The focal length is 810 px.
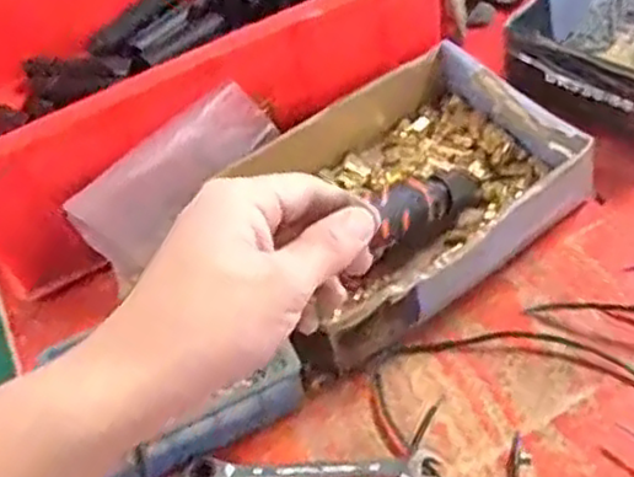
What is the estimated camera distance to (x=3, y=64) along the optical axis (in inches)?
30.74

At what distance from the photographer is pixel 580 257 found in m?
0.572

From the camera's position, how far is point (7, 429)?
12.55 inches

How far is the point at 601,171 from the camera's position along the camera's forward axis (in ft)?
2.088

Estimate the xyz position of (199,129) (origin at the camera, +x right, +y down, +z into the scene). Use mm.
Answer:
(-83, -78, 592)

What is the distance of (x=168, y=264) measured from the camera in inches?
13.95

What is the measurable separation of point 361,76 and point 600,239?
0.225 m

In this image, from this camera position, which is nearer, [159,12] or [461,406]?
[461,406]

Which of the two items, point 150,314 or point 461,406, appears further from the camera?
point 461,406

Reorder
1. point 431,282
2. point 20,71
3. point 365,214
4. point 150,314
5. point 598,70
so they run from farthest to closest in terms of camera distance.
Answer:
point 20,71
point 598,70
point 431,282
point 365,214
point 150,314

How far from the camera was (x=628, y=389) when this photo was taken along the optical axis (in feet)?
1.644

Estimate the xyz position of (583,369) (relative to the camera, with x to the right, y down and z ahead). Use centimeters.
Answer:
(17.3, 8.5, 51.6)

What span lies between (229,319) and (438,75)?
15.42 inches

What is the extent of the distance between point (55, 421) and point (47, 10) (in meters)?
0.557

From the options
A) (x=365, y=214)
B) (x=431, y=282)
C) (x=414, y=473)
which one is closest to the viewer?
(x=365, y=214)

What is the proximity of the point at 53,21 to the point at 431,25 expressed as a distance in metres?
0.369

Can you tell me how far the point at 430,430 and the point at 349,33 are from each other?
299 mm

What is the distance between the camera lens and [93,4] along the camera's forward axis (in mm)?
799

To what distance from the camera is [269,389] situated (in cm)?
50.1

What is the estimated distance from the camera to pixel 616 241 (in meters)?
0.572

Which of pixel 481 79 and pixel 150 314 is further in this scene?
pixel 481 79

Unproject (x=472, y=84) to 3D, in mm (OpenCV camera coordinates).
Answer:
(124, -124, 636)

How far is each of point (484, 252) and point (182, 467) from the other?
238mm
